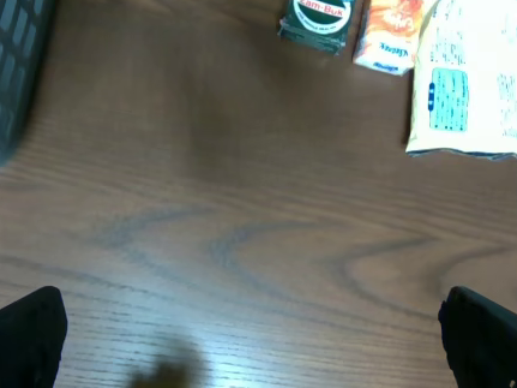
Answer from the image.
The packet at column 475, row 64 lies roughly 37 centimeters from the fingertips.
